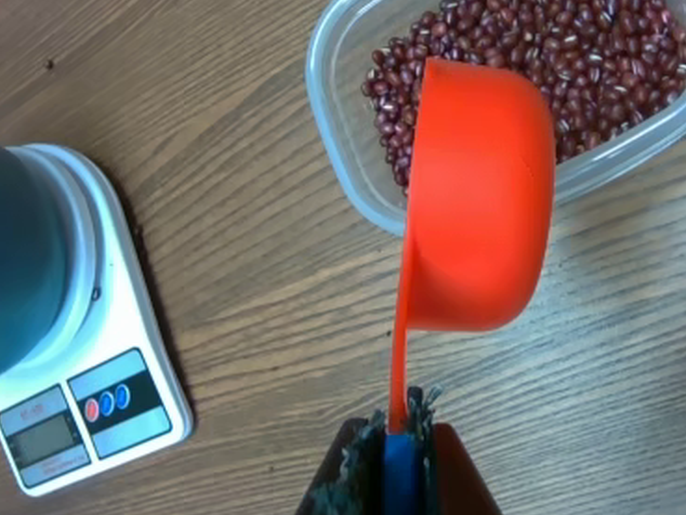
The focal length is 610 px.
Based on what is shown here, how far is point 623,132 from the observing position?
20.0 cm

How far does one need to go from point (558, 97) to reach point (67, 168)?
1.018 ft

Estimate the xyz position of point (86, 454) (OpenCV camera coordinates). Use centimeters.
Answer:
(-16.2, 12.5, 41.2)

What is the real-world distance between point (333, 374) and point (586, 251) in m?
0.152

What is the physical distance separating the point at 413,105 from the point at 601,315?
13.0 centimetres

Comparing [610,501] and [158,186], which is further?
[158,186]

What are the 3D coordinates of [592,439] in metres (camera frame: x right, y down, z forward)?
(0.117, 0.085, 0.273)

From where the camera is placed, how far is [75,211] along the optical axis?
381mm

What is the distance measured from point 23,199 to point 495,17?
26.8 cm

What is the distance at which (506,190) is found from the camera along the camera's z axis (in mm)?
121

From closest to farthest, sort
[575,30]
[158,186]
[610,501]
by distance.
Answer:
[575,30], [610,501], [158,186]

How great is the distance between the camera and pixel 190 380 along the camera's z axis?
391 mm

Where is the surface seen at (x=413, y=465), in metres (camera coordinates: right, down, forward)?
(0.009, 0.027, 0.079)

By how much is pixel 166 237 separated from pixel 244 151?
0.079 m

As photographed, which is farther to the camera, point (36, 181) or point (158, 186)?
point (158, 186)

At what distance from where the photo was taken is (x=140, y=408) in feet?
1.267

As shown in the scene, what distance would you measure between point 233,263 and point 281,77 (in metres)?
0.114

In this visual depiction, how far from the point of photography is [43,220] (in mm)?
359

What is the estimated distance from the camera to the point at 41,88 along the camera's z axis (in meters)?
0.456

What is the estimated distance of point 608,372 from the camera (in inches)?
10.58

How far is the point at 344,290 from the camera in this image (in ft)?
1.105

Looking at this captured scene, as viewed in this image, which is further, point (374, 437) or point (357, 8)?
point (357, 8)

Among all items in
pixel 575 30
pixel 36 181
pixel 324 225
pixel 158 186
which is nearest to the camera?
pixel 575 30
